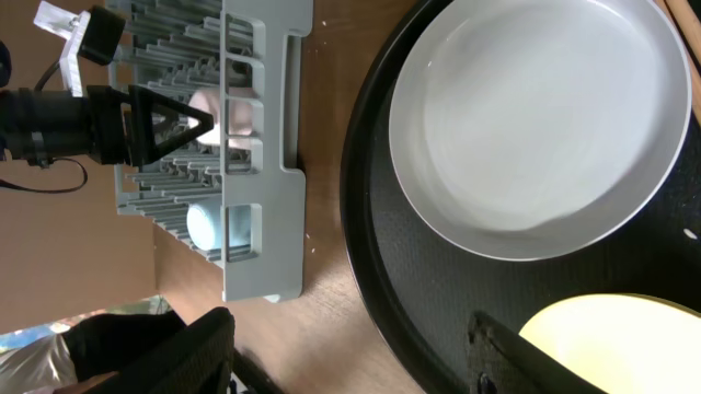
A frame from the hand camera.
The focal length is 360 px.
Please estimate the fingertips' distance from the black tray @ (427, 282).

9.2 in away.

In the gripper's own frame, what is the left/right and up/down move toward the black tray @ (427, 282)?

Move the gripper 2.7 in right and 5.1 in down.

